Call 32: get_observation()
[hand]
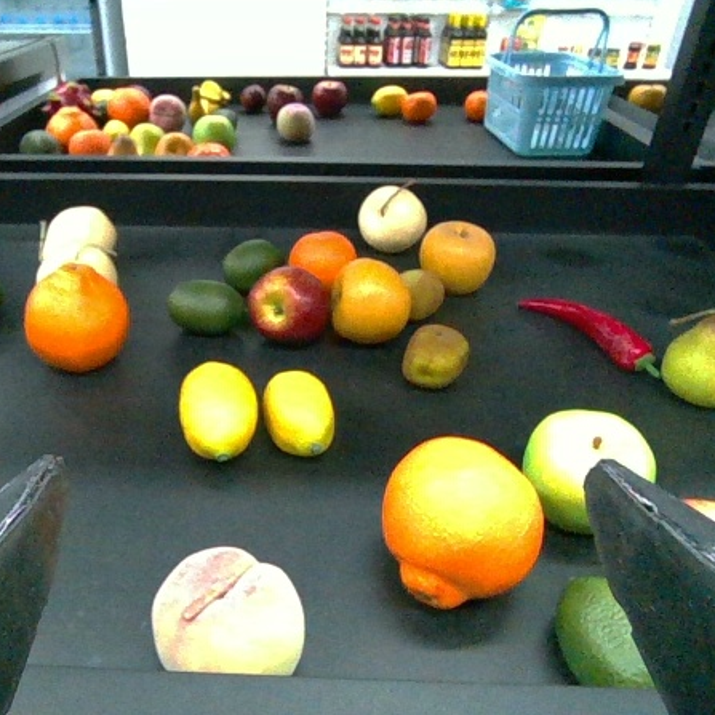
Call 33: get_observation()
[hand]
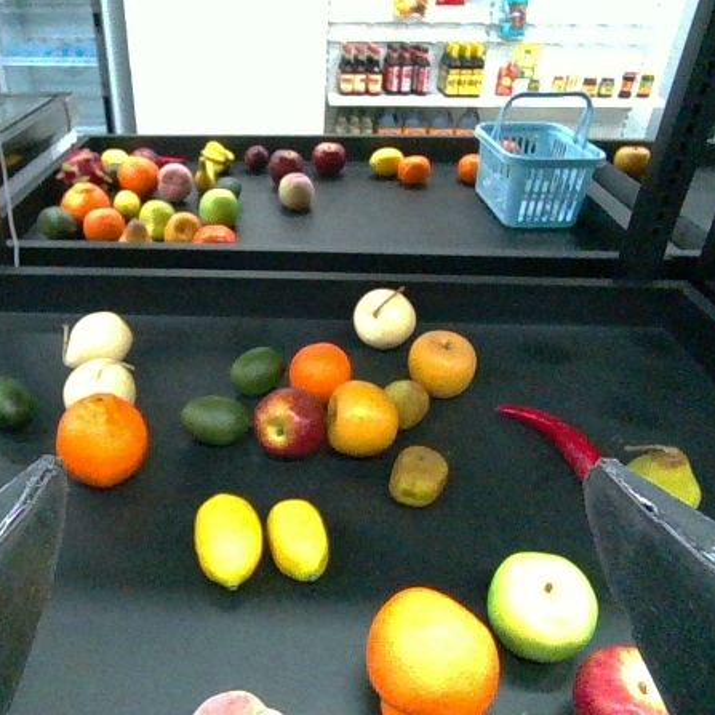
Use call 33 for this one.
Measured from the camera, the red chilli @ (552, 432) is 739 millimetres away.
